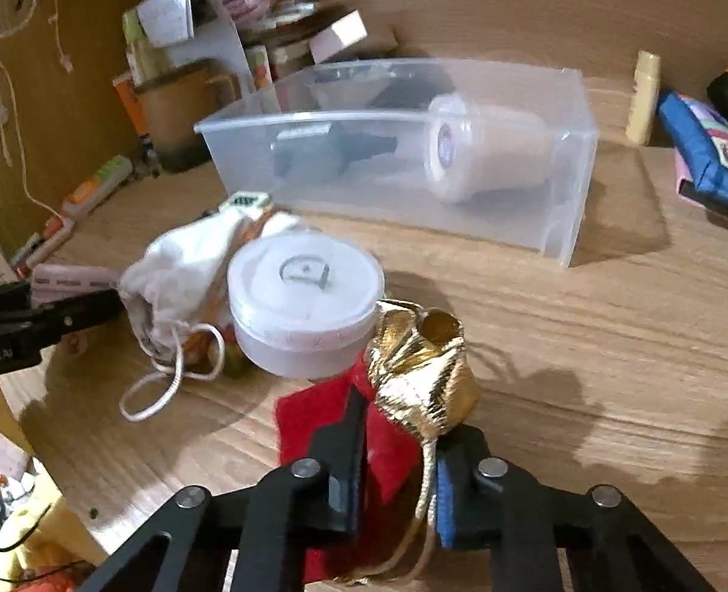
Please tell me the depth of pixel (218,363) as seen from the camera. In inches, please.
That's 6.1 in.

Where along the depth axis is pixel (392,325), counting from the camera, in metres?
About 0.101 m from the camera.

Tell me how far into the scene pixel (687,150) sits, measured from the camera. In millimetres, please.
Depth: 183 mm.

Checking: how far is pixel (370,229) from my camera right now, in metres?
Roughly 0.230 m.

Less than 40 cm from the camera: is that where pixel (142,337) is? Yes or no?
Yes

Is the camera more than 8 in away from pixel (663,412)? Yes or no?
No

